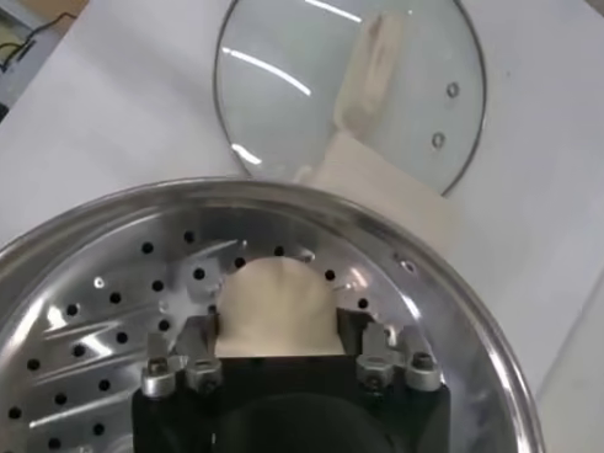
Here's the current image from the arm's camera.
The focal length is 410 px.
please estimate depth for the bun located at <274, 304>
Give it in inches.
about 9 in

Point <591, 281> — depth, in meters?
about 0.47 m

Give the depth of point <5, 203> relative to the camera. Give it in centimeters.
about 34 cm

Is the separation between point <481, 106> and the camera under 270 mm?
no

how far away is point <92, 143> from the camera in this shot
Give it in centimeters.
about 36 cm

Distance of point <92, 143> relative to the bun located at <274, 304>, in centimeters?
about 25 cm

